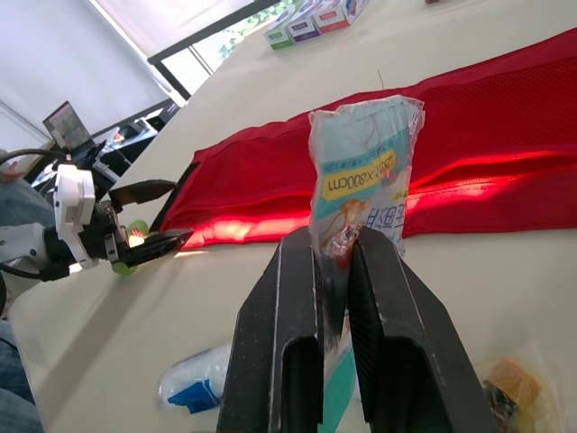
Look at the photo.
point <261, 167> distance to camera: 0.396 metres.
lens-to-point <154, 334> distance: 0.340 metres.
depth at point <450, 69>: 0.337 metres.
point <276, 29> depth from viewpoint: 0.635 metres.
